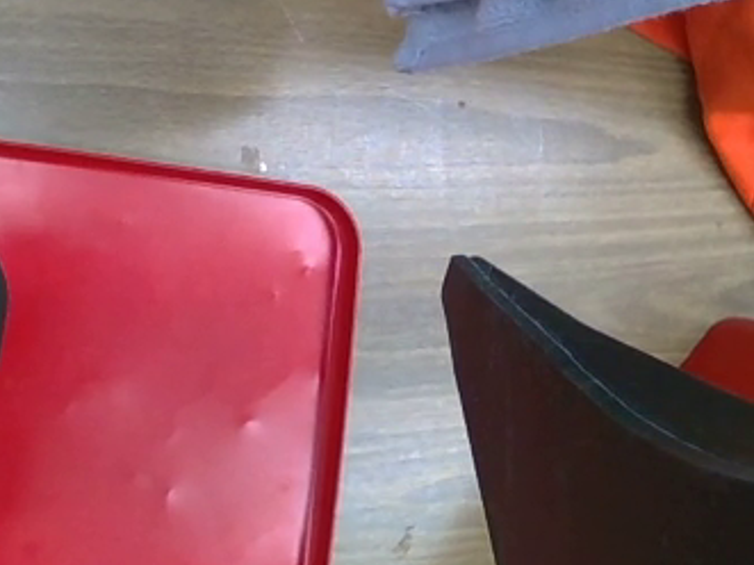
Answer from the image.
Prompt: What forward advance puts the fingertips level with the red lid at pixel (140, 557)? I need it in cm.
Response: 0.8 centimetres

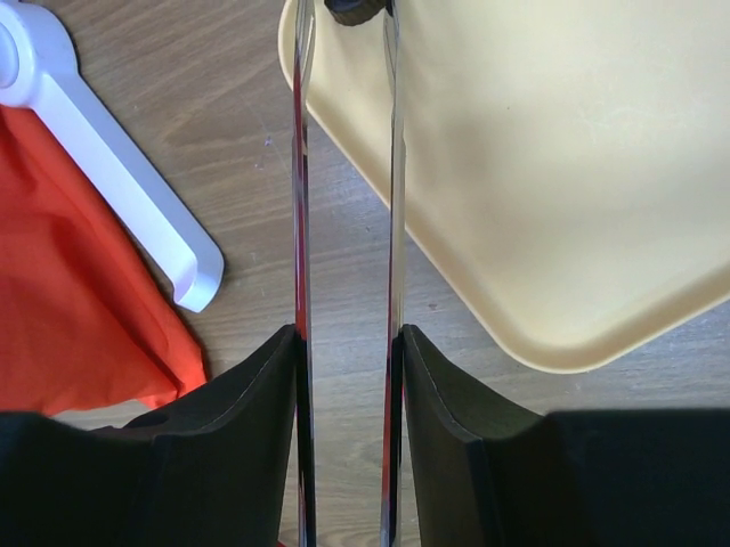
Prompt: What forward advance puts the fingertips level with the yellow tray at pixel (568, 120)? I need it in cm.
Response: 9.0 centimetres

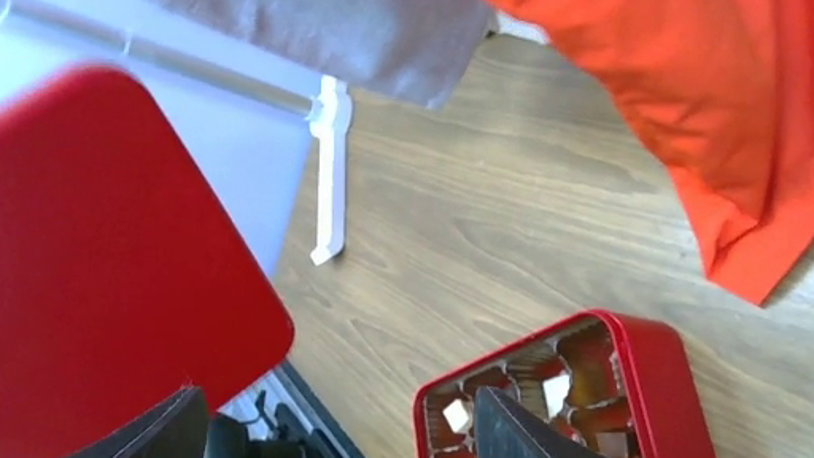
Prompt: What forward advance puts the fingertips level with the garment at pixel (714, 34)? I need it in cm.
Response: 16.4 centimetres

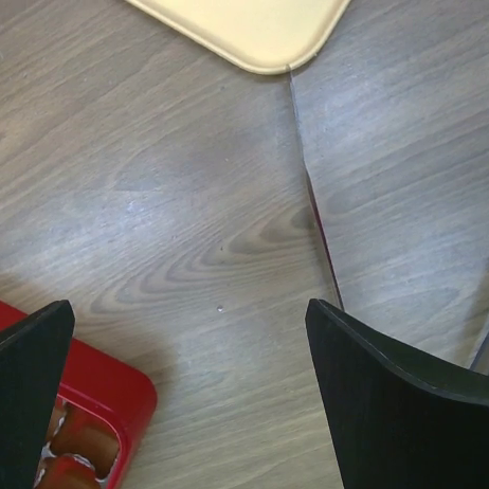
Prompt: What forward advance puts the fingertips level with the yellow tray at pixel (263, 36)? I need it in cm.
Response: 17.3 centimetres

